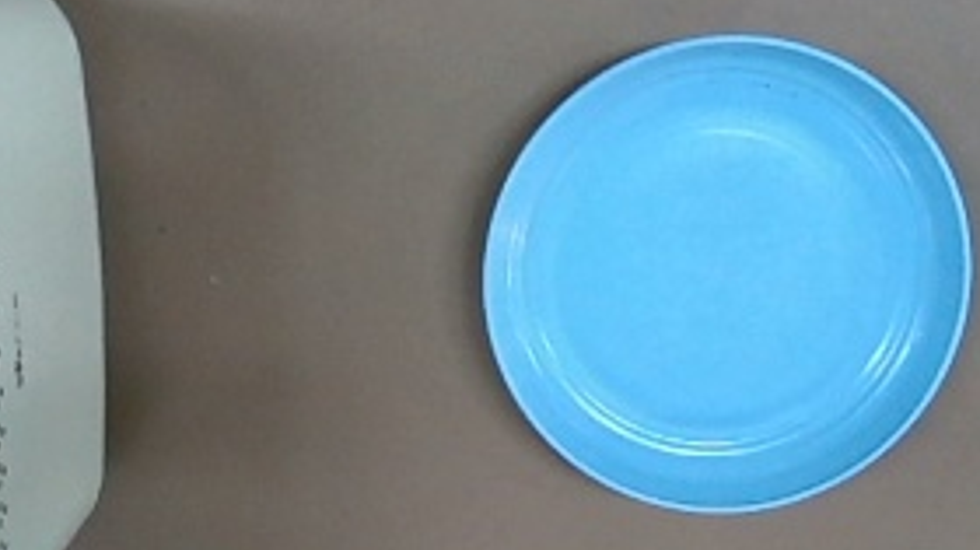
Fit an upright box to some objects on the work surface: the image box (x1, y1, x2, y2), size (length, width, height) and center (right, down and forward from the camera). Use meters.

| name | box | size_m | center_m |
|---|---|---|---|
| blue plate | [483, 35, 973, 511] | [0.193, 0.193, 0.019] | [0.097, 0.001, 0.565] |

